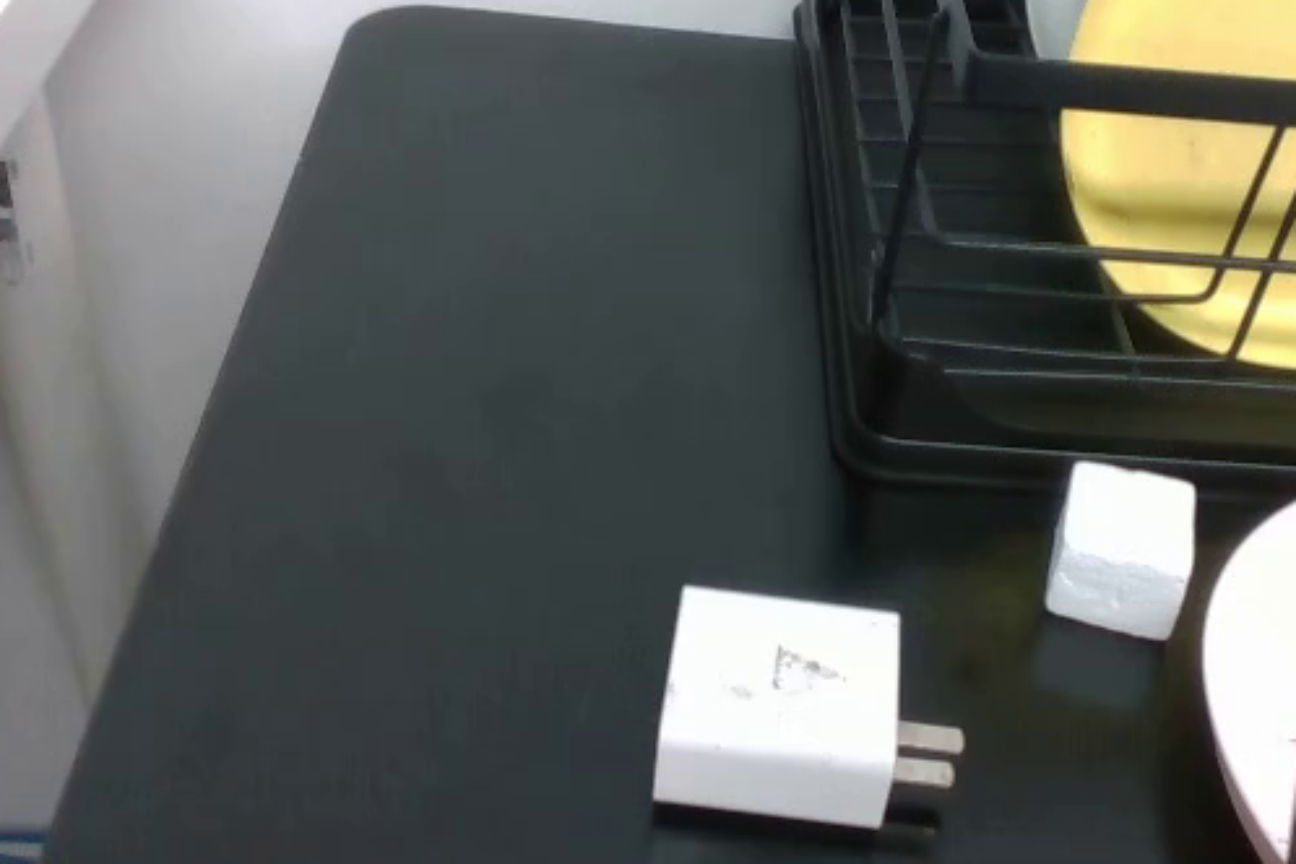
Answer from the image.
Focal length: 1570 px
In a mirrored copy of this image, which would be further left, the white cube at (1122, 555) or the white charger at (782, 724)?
The white cube
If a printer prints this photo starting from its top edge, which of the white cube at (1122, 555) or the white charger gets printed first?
The white cube
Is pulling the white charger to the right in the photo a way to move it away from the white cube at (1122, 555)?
No
